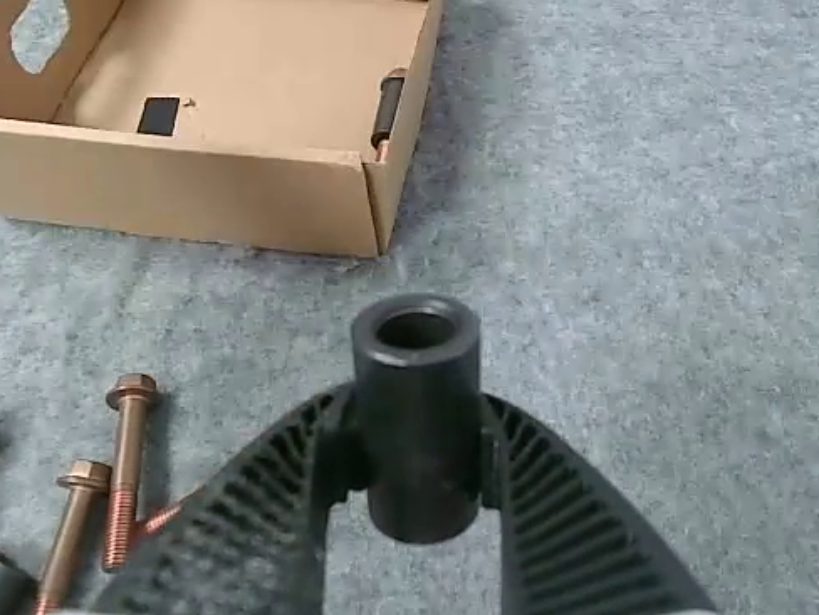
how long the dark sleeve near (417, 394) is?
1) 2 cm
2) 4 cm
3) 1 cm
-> 2
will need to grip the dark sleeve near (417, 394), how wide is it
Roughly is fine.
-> 2 cm
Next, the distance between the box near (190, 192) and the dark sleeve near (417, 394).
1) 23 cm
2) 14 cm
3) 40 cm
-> 1
